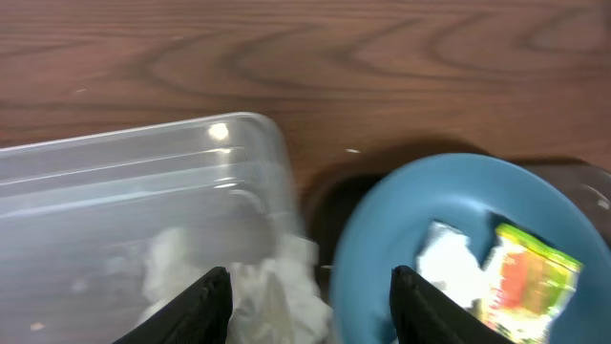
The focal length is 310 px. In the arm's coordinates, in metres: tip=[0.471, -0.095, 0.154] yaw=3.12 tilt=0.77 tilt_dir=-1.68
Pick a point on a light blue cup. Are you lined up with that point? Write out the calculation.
Light blue cup: pixel (454, 189)
Spot straight below the gripper: (288, 276)
Error right in the picture: about 0.134 m
Error up in the picture: about 0.068 m
Picture right, in the arm's axes = (cos(yaw), sin(yaw)) = (cos(3.12), sin(3.12)) = (-1.000, 0.022)
Picture up, in the arm's axes = (-sin(yaw), cos(yaw)) = (-0.022, -1.000)
Move = error right * picture right + error up * picture up = 0.134 * (-1.000, 0.022) + 0.068 * (-0.022, -1.000) = (-0.135, -0.065) m
Target = tip + move = (0.471, -0.095) + (-0.135, -0.065) = (0.336, -0.160) m
Length of the move = sqrt((-0.135)^2 + (-0.065)^2) = 0.150 m
Lined up (within 0.02 m)? 0.150 >= 0.02, so no
